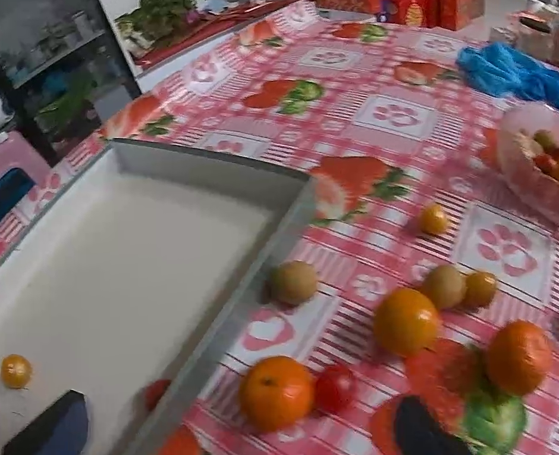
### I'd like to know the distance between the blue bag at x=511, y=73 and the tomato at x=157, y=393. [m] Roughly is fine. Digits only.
0.49

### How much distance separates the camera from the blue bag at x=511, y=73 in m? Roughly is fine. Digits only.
0.36

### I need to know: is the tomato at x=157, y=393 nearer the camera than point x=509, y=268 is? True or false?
True.

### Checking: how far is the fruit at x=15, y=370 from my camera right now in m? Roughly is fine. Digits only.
0.18

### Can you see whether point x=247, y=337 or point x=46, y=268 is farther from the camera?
point x=46, y=268

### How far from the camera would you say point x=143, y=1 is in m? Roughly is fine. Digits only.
1.43

